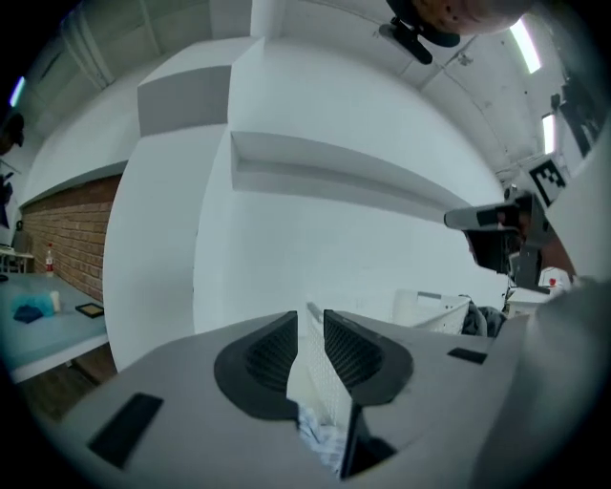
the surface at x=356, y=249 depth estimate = 17 inches
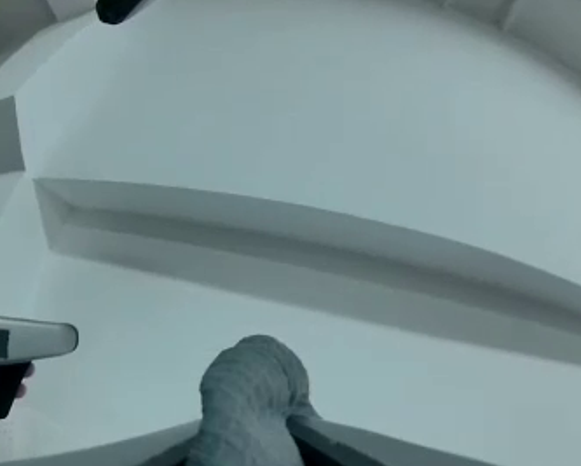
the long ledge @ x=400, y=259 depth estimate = 23 inches
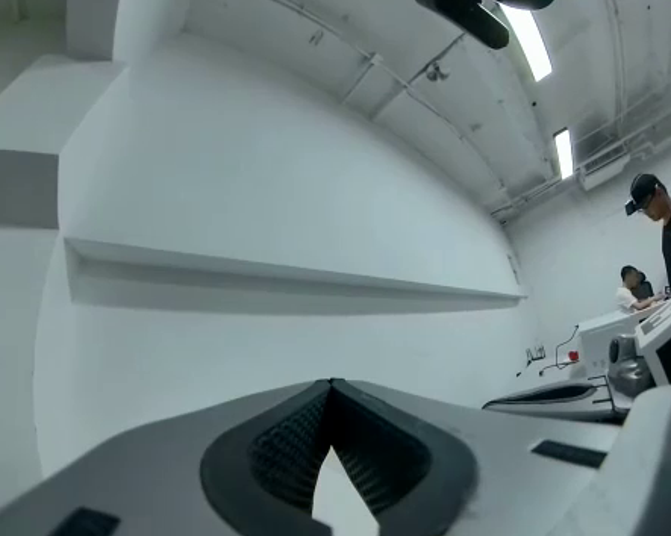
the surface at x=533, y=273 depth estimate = 141 inches
